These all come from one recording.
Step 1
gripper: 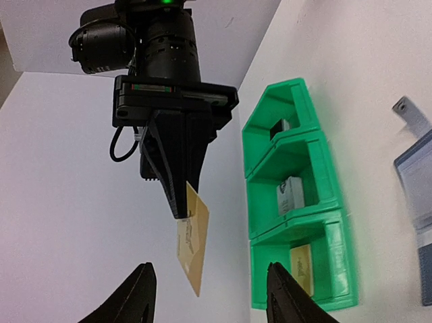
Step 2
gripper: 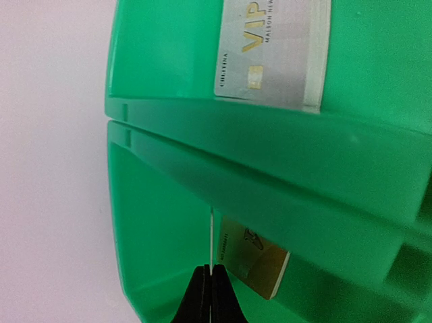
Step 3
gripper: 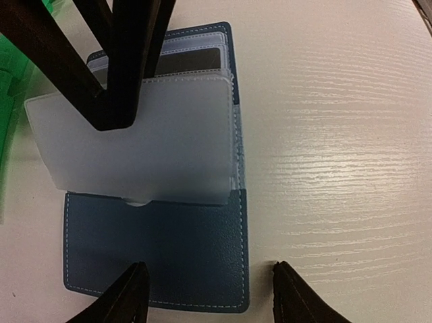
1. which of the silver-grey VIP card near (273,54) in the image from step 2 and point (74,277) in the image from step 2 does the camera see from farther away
Point (74,277) in the image from step 2
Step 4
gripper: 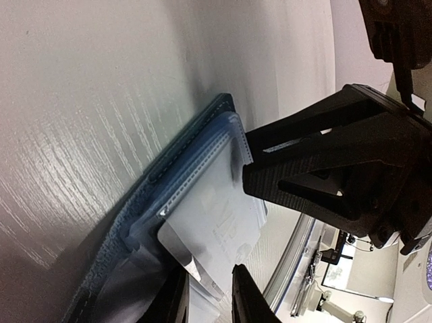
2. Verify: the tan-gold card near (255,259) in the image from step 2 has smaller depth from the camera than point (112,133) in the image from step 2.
Nope
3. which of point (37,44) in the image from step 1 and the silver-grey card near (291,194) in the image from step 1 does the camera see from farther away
Point (37,44) in the image from step 1
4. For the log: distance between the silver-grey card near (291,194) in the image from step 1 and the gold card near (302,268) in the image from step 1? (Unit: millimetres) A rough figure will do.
Roughly 128 mm
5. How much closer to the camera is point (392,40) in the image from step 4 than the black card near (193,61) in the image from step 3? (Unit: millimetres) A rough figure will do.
50 mm
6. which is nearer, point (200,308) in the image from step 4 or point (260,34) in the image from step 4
Point (200,308) in the image from step 4
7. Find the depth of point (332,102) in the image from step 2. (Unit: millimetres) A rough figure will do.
Roughly 93 mm
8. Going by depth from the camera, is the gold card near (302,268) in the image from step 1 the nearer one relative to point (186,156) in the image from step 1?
Nope
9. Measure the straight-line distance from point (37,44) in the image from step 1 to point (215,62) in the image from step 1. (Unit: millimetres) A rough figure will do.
Roughly 692 mm
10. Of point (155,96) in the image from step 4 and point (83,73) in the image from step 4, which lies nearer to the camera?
Point (83,73) in the image from step 4
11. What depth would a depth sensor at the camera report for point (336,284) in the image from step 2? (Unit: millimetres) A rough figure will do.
Roughly 96 mm
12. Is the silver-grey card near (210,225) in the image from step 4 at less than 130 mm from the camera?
Yep
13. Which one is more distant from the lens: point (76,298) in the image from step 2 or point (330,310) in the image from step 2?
Point (76,298) in the image from step 2
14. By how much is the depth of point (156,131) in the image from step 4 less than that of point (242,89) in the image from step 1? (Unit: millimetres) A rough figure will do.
708 mm
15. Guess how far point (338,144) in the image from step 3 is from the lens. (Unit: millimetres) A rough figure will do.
Roughly 103 mm
